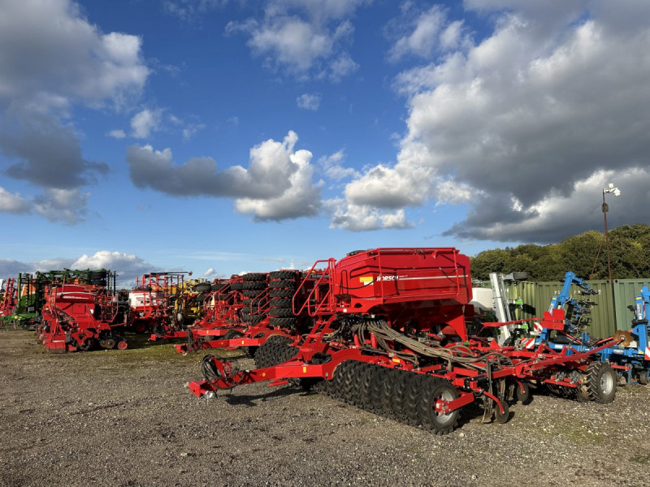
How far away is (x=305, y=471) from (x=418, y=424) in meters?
2.09

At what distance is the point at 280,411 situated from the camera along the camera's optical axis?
7.89 metres

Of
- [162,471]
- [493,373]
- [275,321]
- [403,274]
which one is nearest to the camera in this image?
[162,471]

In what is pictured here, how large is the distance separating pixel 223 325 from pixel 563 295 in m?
10.5

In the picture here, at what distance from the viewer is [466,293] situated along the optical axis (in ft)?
31.2

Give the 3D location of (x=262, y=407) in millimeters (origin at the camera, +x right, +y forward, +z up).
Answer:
(-1120, 8148, -2926)

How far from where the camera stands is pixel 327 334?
33.3ft

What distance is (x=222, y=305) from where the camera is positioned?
17.5 m

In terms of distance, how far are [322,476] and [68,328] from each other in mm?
14507

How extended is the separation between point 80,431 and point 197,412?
175 centimetres

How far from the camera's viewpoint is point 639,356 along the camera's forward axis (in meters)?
9.13

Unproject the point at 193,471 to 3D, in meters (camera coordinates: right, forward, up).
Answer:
(-1.54, 5.37, -2.67)

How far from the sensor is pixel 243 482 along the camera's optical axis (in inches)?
199

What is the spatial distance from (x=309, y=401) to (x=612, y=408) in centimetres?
526

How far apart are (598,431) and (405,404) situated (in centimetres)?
281

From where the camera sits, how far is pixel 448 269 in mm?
9461

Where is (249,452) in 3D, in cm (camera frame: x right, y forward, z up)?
(-99, 596, -272)

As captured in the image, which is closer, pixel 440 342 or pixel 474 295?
pixel 440 342

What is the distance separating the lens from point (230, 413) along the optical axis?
7.75 metres

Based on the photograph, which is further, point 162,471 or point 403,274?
point 403,274

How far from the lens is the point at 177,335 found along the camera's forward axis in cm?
1631

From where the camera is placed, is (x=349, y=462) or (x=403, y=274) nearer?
(x=349, y=462)

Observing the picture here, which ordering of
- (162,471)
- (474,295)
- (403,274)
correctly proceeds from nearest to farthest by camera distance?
(162,471)
(403,274)
(474,295)
